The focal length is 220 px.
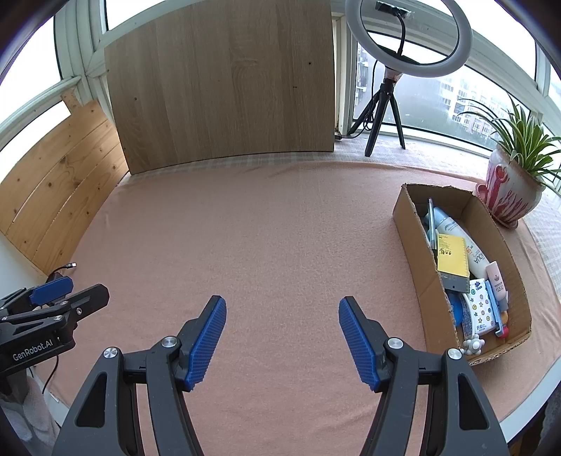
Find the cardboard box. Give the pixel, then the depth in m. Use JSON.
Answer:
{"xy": [414, 225], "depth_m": 0.241}

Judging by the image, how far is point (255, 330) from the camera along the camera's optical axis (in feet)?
0.752

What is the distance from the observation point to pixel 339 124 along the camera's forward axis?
499mm

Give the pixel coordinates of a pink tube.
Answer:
[498,281]

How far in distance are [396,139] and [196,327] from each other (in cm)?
65.1

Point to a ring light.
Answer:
(407, 39)

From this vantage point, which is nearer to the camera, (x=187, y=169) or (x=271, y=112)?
(x=271, y=112)

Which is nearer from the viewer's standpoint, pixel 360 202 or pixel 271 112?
pixel 360 202

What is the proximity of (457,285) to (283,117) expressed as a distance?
0.436 metres

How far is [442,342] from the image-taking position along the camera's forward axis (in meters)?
0.160

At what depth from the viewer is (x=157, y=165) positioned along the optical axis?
47.7cm

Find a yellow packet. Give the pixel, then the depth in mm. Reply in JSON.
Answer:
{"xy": [452, 260], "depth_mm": 216}

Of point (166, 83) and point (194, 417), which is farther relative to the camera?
point (166, 83)

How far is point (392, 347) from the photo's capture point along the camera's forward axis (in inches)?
2.74

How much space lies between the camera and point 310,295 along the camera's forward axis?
252mm

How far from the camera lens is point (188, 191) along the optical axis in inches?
15.71

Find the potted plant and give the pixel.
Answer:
(508, 196)

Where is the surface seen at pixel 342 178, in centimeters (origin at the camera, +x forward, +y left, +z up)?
(38.6, -11.6, 12.4)

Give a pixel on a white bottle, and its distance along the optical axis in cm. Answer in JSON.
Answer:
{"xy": [452, 225], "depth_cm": 25.2}

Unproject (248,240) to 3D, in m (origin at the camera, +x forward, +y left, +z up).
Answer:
(0.309, 0.048, 0.004)

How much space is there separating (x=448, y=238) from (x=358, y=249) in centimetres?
14.1

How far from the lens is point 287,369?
0.200 m

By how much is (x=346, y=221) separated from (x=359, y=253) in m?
0.061
